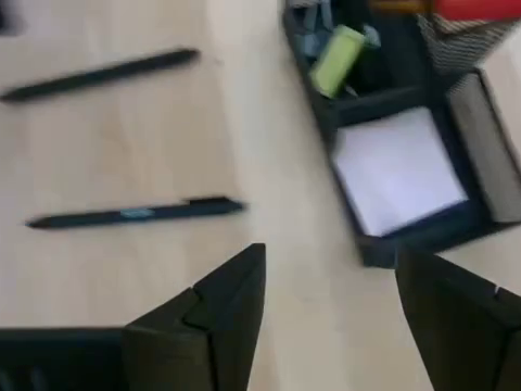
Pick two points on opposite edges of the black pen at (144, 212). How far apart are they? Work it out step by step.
Actual span: about 14.7 cm
Endpoints: (26, 222), (242, 204)
Span in the image = sqrt((242 - 26)^2 + (222 - 204)^2) = 217 px
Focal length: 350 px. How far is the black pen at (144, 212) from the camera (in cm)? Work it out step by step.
Depth = focal length * actual span / span in the image = 350 * 14.7 / 217 = 23.7 cm
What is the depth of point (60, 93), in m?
0.254
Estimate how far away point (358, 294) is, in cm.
24.5
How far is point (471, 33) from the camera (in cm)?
17.9
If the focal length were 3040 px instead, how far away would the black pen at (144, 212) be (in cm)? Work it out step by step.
Depth = focal length * actual span / span in the image = 3040 * 14.7 / 217 = 205.9 cm
